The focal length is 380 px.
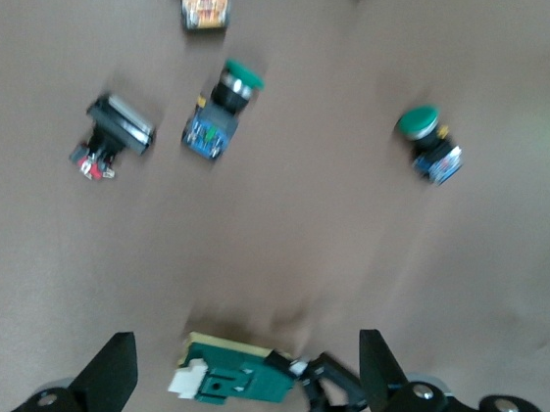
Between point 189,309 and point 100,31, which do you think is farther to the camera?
point 189,309

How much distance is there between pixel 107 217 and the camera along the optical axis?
1.081 ft

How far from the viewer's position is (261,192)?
0.36m

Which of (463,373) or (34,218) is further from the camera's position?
(463,373)

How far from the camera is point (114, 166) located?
0.32 m

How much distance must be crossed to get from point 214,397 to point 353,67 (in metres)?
0.34

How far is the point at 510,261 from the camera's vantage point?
19.59 inches

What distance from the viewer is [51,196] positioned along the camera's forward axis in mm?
311

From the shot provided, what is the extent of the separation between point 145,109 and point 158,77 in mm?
28

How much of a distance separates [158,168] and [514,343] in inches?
21.58

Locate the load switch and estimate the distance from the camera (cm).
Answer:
(236, 379), 36.9 cm

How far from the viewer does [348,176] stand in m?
0.39

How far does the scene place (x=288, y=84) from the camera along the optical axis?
34.2 cm

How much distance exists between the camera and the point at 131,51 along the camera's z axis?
296mm

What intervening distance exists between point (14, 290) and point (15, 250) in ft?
0.12

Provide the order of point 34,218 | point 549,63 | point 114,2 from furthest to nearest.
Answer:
point 549,63 → point 34,218 → point 114,2

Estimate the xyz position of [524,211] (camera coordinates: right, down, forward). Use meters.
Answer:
(0.316, 0.007, 0.479)

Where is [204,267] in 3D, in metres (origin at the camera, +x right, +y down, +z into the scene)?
(-0.069, 0.060, 0.371)
